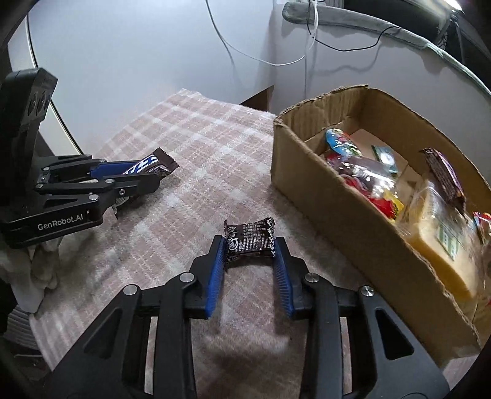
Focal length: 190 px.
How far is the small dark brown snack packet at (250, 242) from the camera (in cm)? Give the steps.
Real span: about 2.3 cm
Opposite edges: (249, 223), (251, 256)
Span in the image = sqrt((251 - 249)^2 + (256 - 223)^2) = 33 px
Distance = focal length * real span / span in the image = 190 * 2.3 / 33 = 13.2 cm
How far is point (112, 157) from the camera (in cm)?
21.4
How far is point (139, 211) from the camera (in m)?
0.157
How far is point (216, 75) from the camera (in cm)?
39.5
